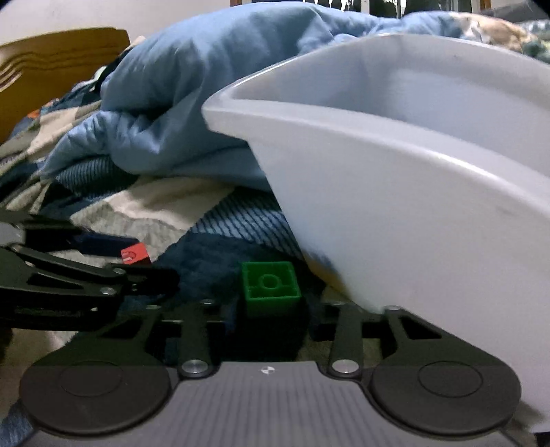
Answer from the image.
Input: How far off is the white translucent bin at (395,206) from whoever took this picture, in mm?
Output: 65mm
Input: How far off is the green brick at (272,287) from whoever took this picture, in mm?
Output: 150mm
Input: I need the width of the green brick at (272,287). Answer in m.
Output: 0.032m
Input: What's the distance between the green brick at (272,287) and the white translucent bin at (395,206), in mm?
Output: 101mm
